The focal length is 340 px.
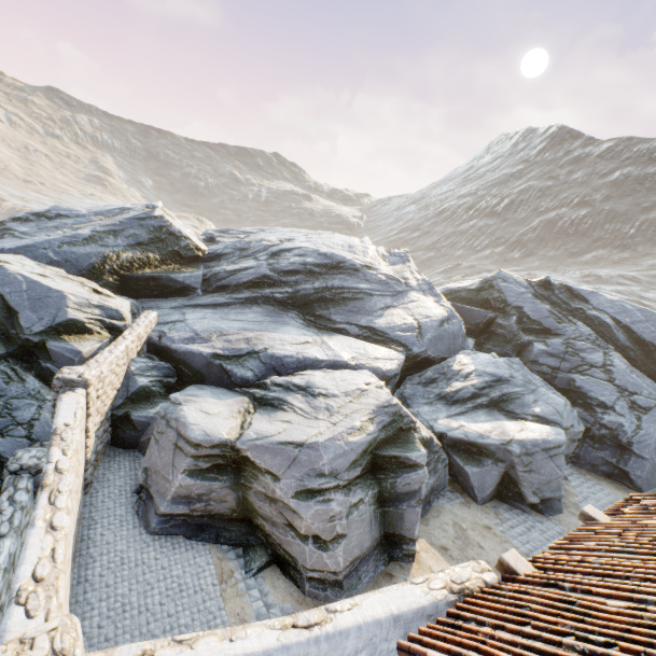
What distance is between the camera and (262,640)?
401 cm

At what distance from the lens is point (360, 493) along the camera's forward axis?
26.2ft

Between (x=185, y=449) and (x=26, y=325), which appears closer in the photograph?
(x=185, y=449)

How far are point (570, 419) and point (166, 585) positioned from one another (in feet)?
47.4

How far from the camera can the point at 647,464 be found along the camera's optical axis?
14.2 metres

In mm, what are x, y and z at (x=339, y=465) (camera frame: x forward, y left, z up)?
(7738, -266, -3070)

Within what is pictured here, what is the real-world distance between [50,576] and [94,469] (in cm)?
610

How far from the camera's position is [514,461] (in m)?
11.5

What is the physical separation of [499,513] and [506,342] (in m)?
11.0

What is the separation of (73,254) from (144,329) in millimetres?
4825

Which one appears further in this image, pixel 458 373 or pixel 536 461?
pixel 458 373

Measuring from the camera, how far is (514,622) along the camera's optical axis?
4177 millimetres

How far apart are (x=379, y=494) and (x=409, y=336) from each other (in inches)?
310

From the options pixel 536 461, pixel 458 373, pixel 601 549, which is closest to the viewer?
pixel 601 549

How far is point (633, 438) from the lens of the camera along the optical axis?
1442cm

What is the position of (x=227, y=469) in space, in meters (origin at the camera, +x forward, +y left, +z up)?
(8.27, 2.39, -3.36)

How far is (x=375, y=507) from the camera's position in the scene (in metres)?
8.39

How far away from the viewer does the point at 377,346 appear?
14148mm

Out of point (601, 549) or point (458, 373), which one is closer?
point (601, 549)

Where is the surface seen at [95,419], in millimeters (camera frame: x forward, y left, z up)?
(8707, 5857, -2299)

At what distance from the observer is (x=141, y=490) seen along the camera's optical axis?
9.08 metres

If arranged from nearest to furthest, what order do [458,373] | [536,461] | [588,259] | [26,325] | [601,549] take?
[601,549]
[26,325]
[536,461]
[458,373]
[588,259]

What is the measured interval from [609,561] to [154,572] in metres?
8.25
